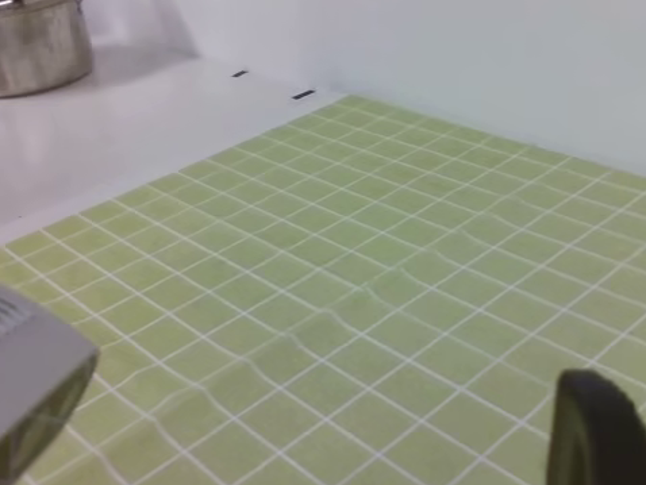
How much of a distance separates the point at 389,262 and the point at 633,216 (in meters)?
0.216

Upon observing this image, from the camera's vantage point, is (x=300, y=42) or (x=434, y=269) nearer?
(x=434, y=269)

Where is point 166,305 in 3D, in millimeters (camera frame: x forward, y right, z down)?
(651, -123, 50)

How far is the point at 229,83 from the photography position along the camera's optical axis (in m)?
1.125

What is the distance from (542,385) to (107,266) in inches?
15.12

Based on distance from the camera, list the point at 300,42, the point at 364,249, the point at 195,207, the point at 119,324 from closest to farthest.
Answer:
the point at 119,324, the point at 364,249, the point at 195,207, the point at 300,42

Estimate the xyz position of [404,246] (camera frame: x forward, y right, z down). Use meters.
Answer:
(0.699, 0.070, 0.003)

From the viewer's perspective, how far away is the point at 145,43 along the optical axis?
1.324m

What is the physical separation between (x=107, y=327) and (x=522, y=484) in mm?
334

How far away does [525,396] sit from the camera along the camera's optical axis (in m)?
0.521

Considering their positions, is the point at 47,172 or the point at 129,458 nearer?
the point at 129,458

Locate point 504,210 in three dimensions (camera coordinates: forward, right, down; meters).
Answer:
(0.737, 0.163, -0.029)

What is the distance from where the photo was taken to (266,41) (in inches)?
43.74

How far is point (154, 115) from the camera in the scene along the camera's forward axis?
3.401ft

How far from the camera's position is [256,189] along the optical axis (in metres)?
0.824

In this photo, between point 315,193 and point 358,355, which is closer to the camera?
point 358,355

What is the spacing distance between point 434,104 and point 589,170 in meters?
0.214

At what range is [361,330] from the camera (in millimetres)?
598

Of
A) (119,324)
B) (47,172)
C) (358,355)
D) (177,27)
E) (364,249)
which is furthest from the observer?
(177,27)

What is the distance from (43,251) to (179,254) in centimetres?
12.8

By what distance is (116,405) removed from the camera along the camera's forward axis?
1.804 feet

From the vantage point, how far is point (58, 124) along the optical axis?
1.037m

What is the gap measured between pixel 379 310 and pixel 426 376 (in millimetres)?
86
